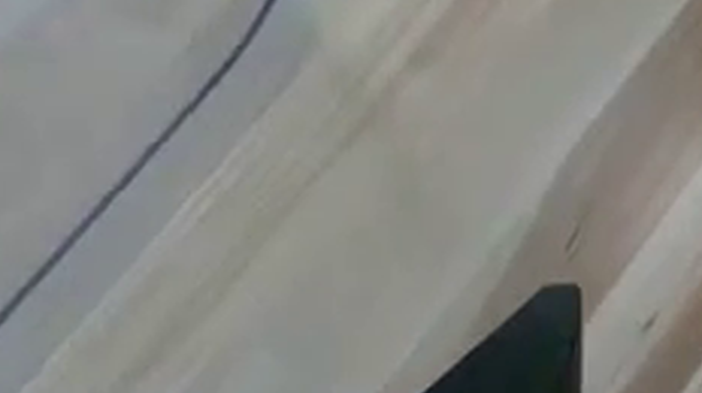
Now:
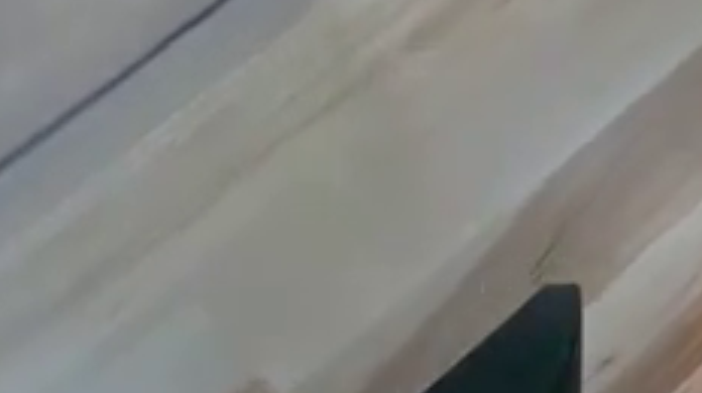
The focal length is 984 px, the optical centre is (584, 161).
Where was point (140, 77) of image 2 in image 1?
[170, 147]
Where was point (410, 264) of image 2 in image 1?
[450, 269]
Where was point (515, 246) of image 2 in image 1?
[544, 234]
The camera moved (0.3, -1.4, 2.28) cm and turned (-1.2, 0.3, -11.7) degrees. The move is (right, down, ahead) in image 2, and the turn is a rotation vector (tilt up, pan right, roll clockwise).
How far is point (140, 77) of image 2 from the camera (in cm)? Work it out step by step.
Same point in image 1: (170, 147)
Lens distortion: small
Without the rotation = (170, 147) rotated by (1.2, -0.3, 11.7) degrees = (177, 42)
Shift in x = 177 - 140 = 37 px
Pixels from centre = 177 - 584 = -407 px
Depth = (focal length * move right - pixels from centre * move ahead) / shift = (984 * 0.3 - (-407) * 2.28) / 37 = (295.2 - (-927.96)) / 37 = 1223.16 / 37 = 33.1 cm
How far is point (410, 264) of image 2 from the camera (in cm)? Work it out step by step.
Same point in image 1: (450, 269)
Lens distortion: small
Without the rotation = (450, 269) rotated by (1.2, -0.3, 11.7) degrees = (428, 219)
Shift in y = 219 - 264 = -45 px
Pixels from centre = 219 - 161 = 58 px
Depth = (focal length * move down - pixels from centre * move ahead) / shift = (984 * (-1.4) - 58 * 2.28) / (-45) = (-1377.6 - 132.24) / (-45) = -1509.84 / (-45) = 33.6 cm
